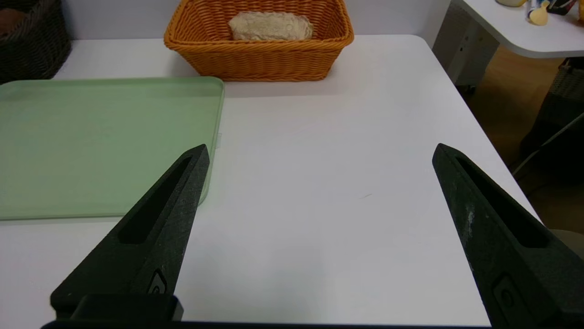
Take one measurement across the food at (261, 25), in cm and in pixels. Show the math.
Real size ≈ 15.7 cm
Opposite edges: (228, 25), (313, 27)
Size in pixels = √((313 - 228)² + (27 - 25)²) = 85 px
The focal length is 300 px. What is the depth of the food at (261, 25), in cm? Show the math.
Distance from the camera = focal length · real size / size in pixels = 300 · 15.7 / 85 = 55.4 cm
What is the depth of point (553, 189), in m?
1.325
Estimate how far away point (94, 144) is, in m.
0.421
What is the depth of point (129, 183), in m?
0.380
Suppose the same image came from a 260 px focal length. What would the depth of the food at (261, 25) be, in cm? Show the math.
Distance from the camera = focal length · real size / size in pixels = 260 · 15.7 / 85 = 48.0 cm
